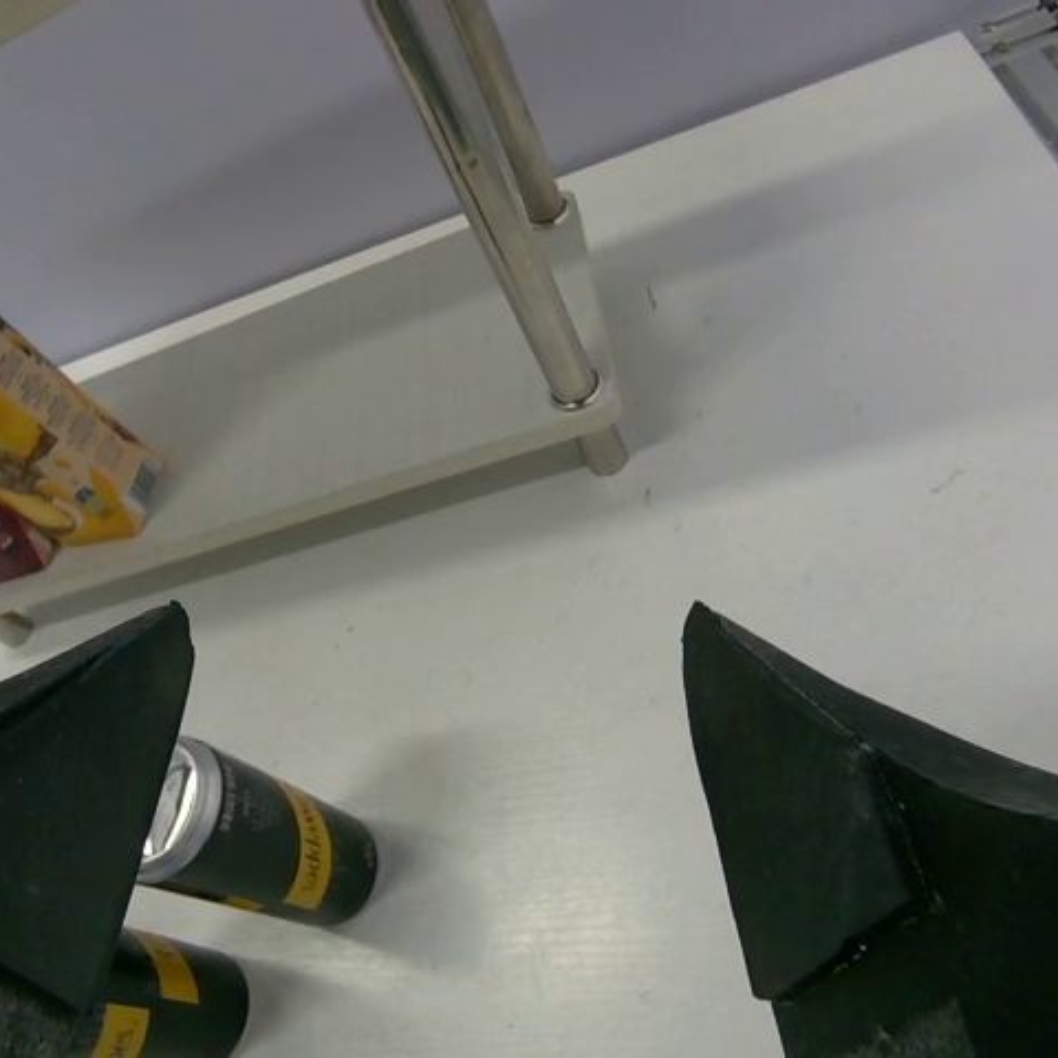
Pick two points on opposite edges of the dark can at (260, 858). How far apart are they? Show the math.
Actual size: about 5.3 cm
Endpoints: (245, 910), (284, 784)
Apparent size = sqrt((284 - 245)^2 + (910 - 784)^2) = 132 px
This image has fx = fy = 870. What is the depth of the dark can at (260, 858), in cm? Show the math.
Distance from the camera = focal length * actual size / apparent size = 870 * 5.3 / 132 = 34.9 cm
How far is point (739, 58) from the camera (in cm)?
62.0
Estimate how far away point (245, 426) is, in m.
0.567
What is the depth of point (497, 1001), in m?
0.381
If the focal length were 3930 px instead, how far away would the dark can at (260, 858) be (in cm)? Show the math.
Distance from the camera = focal length * actual size / apparent size = 3930 * 5.3 / 132 = 157.8 cm
